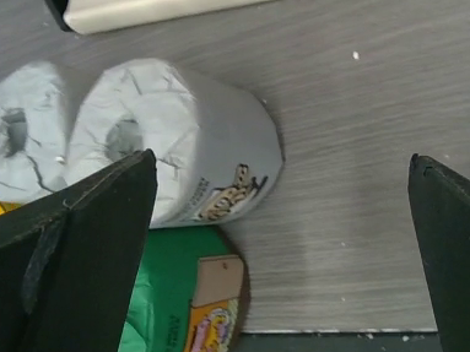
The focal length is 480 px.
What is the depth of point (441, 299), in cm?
12.0
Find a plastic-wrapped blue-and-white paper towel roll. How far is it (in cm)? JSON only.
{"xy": [210, 136], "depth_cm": 27.7}
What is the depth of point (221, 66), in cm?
40.2
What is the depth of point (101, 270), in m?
0.11
